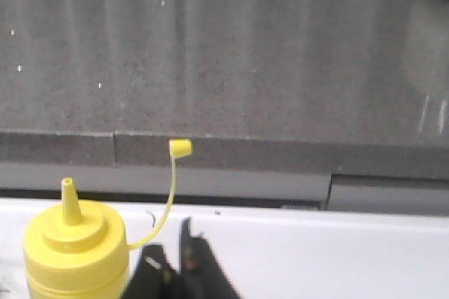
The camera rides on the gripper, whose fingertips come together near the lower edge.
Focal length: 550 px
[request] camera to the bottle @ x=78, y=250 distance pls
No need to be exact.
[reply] About 31 centimeters
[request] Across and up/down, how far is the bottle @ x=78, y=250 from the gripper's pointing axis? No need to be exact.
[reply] 5 centimeters to the left, 10 centimeters down
